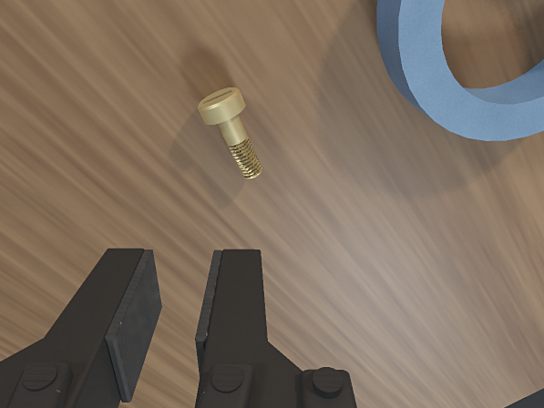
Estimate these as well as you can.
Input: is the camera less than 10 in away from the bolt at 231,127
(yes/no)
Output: yes
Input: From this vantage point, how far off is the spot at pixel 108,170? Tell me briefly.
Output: I'd estimate 7.7 in.
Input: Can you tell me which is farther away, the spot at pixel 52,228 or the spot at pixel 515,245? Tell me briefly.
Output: I think the spot at pixel 515,245.
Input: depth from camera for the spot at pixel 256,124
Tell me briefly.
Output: Estimated at 7.7 in.
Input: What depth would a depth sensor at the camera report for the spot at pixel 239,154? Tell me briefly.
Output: Around 7.3 in.
